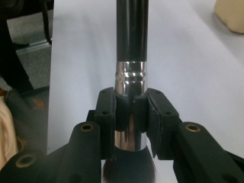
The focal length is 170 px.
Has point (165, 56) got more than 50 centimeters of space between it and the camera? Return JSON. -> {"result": false}
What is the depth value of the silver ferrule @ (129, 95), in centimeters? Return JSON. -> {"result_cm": 8.4}
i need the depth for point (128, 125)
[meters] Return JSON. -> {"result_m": 0.090}
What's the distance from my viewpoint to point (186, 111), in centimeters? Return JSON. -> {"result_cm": 21.8}
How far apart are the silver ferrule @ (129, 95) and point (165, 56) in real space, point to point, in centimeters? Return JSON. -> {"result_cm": 20.4}
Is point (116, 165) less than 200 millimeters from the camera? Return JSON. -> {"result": true}
